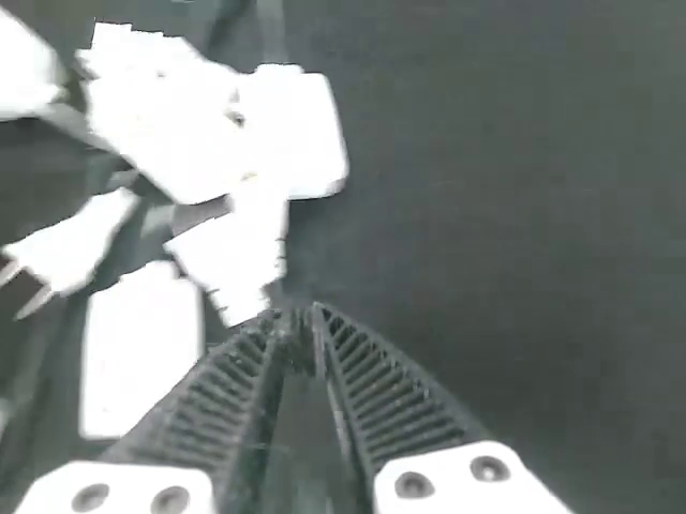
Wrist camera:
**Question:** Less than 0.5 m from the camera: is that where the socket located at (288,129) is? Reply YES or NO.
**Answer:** YES

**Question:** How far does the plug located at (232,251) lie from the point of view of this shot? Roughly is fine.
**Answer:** 0.18 m

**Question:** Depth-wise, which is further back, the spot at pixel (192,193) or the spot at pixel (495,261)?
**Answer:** the spot at pixel (495,261)

